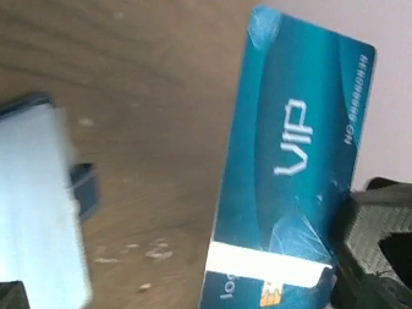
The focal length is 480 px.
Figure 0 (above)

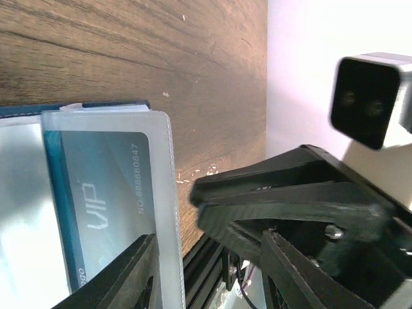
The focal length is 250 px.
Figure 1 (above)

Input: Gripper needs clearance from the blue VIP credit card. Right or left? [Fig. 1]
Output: Right
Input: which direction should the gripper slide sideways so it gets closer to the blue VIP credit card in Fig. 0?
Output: Right
